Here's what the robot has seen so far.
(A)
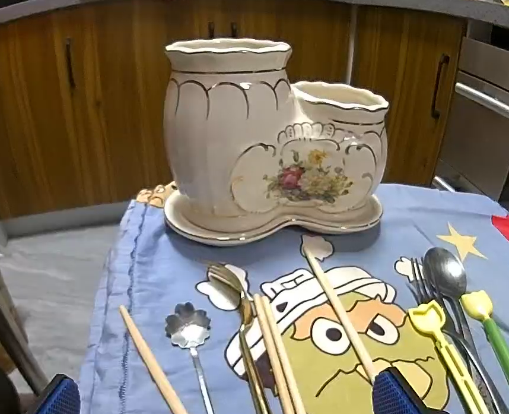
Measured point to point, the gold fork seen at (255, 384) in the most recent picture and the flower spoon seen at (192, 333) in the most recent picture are 5 centimetres apart.
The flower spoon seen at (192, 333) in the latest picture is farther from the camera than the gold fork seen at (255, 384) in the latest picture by 3 centimetres.
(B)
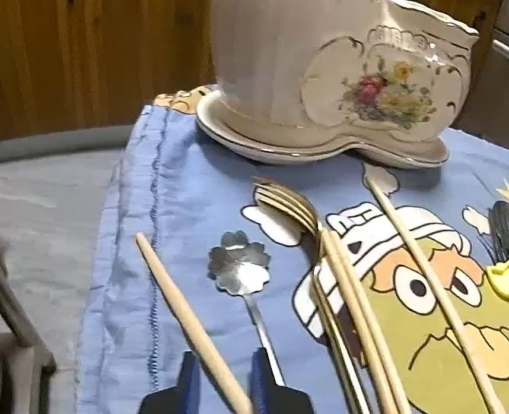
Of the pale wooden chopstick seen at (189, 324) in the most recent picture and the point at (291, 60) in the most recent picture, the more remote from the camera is the point at (291, 60) in the most recent picture.
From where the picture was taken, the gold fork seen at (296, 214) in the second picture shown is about 19 centimetres away.
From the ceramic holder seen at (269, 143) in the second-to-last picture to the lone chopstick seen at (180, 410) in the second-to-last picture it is 17 centimetres.
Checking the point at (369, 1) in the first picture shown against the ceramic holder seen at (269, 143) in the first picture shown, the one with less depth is the ceramic holder seen at (269, 143) in the first picture shown.
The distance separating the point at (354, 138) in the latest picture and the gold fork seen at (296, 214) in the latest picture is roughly 7 centimetres.
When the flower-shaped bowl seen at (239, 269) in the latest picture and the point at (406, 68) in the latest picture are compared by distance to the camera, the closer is the flower-shaped bowl seen at (239, 269) in the latest picture.
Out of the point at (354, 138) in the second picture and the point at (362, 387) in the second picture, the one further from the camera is the point at (354, 138) in the second picture.
